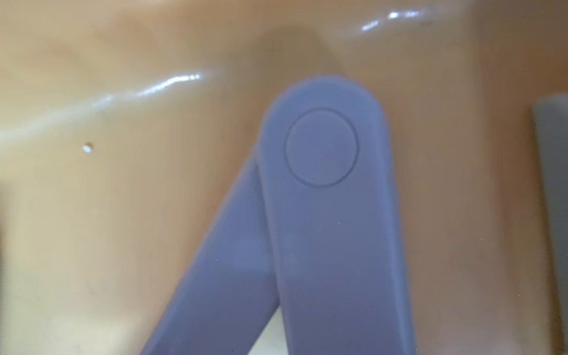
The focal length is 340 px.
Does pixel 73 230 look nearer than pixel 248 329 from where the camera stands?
No

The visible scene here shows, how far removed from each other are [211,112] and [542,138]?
3.66 inches

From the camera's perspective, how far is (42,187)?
0.113 meters

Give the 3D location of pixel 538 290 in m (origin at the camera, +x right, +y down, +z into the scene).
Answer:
(0.074, 0.031, 0.099)

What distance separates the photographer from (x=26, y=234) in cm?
11.5

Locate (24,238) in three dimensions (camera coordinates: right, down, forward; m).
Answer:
(-0.092, 0.020, 0.116)

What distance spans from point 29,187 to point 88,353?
58 mm

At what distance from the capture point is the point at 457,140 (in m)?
0.099

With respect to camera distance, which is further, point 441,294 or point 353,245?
point 441,294

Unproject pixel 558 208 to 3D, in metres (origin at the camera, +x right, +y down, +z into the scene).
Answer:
(0.073, 0.008, 0.091)

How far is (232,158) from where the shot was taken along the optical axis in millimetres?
105

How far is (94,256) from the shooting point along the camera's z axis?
0.371 feet

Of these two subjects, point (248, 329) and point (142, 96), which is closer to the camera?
point (248, 329)

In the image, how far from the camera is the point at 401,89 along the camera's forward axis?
100mm

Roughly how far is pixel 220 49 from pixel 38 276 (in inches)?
3.86

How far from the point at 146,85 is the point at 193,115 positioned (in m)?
0.016

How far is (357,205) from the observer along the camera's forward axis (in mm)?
73

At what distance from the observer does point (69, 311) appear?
0.115m

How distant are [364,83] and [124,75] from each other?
7.1 cm

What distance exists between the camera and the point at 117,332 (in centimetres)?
11.4

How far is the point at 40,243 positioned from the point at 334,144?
0.357ft
